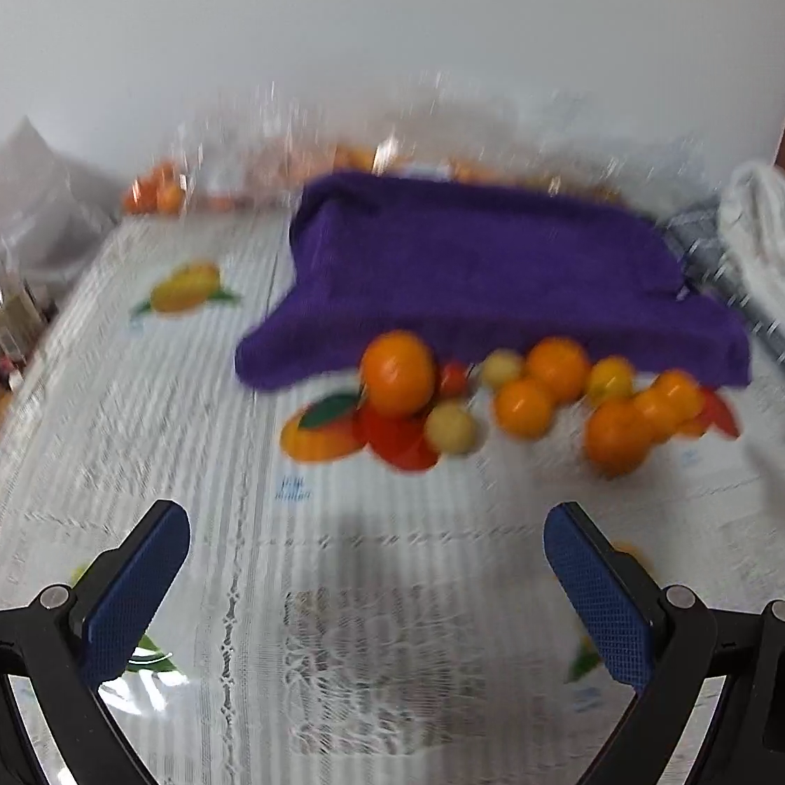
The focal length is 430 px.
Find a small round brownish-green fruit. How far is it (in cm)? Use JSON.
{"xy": [449, 426], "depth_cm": 20.6}
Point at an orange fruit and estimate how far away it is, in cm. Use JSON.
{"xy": [399, 368], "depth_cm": 21.1}
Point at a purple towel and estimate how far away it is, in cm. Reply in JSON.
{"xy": [480, 270], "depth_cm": 32.3}
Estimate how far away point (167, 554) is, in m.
0.091
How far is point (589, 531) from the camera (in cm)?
8.8
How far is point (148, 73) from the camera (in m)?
0.368
